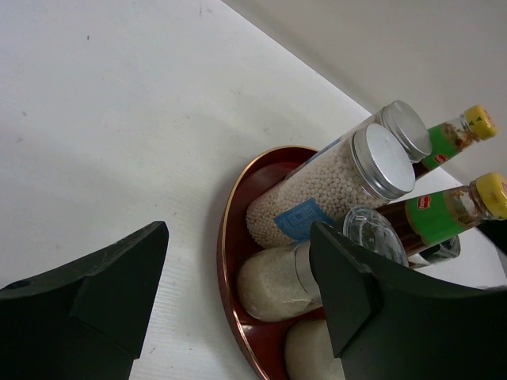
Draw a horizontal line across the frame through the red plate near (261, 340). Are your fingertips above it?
yes
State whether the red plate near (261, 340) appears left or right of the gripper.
right
